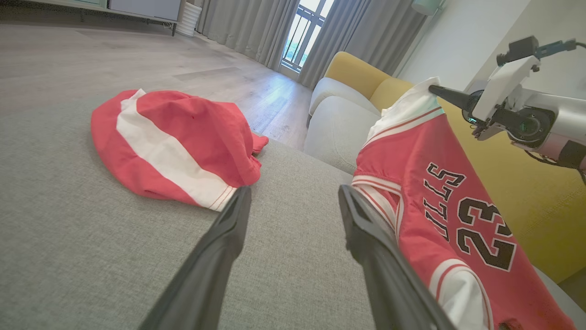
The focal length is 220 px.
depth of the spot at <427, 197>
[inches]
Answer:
about 13.1 inches
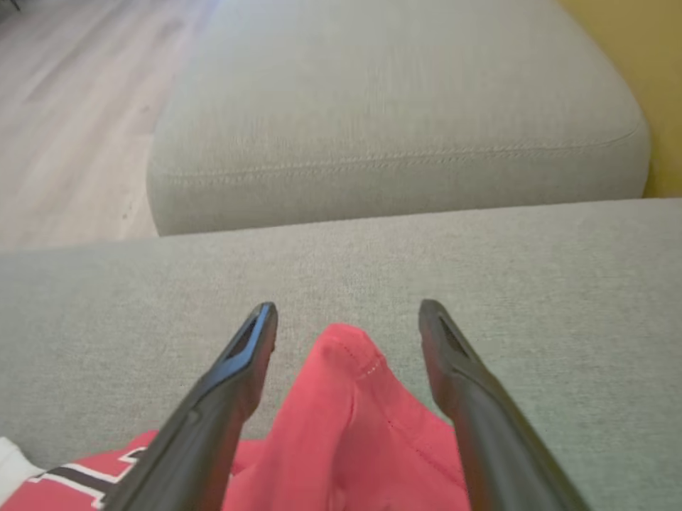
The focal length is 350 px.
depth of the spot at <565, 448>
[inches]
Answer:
about 5.4 inches
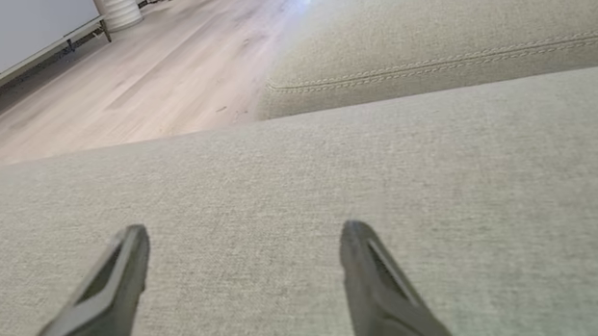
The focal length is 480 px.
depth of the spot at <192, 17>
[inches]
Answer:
about 108.4 inches
